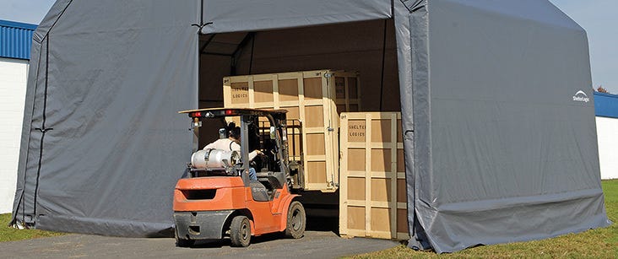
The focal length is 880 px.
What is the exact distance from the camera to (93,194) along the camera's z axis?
52.1 feet

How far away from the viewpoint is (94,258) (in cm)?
1252

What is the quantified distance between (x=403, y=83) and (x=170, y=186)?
454 centimetres

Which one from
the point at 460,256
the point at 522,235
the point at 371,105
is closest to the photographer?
the point at 460,256

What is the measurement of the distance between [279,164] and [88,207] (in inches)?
153

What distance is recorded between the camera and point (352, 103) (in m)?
16.0

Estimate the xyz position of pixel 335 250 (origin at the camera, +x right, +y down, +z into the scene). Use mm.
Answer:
(384, 1754, 12680)

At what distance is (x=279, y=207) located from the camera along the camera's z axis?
14094 millimetres

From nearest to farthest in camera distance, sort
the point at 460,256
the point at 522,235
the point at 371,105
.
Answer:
the point at 460,256 → the point at 522,235 → the point at 371,105

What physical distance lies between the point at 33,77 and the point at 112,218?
337cm

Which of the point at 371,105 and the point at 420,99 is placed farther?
the point at 371,105

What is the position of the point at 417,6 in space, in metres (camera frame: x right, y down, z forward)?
(1.59, -1.81, 12.91)

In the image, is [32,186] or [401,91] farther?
[32,186]

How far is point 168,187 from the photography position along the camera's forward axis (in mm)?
14953

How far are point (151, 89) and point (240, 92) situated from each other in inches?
66.7

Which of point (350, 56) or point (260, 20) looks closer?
point (260, 20)

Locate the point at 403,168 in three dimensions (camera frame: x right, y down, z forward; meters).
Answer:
(1.47, 0.61, 13.74)

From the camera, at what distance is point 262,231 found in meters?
13.6

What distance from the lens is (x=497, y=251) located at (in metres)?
12.5

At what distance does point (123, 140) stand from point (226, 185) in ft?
11.2

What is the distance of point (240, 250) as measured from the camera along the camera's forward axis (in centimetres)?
1282

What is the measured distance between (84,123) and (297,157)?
399 centimetres

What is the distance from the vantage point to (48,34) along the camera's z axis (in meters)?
16.7
